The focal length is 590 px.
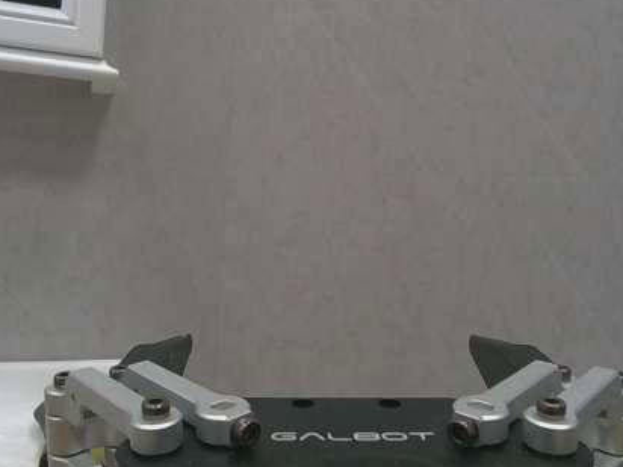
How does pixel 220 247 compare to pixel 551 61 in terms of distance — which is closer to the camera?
pixel 220 247

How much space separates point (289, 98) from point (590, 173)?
1.918 ft

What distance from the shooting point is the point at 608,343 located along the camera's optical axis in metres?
1.114

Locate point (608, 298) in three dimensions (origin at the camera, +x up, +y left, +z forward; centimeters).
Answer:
(-12.1, -55.3, 110.6)

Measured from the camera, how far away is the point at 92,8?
0.654 meters

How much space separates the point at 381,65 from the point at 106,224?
1.549 feet

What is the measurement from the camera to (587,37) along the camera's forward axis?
104.2cm

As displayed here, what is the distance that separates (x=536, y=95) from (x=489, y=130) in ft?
0.379

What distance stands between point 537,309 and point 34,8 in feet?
2.965

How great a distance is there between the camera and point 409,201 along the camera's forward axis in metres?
0.941

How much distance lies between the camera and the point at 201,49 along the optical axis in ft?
2.647

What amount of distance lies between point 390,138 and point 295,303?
11.63 inches

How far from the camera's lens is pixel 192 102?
2.651 feet

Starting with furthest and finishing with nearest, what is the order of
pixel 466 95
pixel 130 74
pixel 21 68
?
pixel 466 95 > pixel 130 74 > pixel 21 68

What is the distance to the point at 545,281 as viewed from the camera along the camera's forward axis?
1051 millimetres

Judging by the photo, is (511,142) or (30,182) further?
(511,142)

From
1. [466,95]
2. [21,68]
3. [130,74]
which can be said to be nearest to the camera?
[21,68]

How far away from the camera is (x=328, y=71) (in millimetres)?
875

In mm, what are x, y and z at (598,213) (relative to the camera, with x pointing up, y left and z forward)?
(37, -524, 1082)

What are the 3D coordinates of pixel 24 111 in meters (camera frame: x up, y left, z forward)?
(0.156, 0.364, 0.734)

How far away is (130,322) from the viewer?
0.802m

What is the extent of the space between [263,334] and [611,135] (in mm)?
733

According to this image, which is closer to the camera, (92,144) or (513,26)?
(92,144)
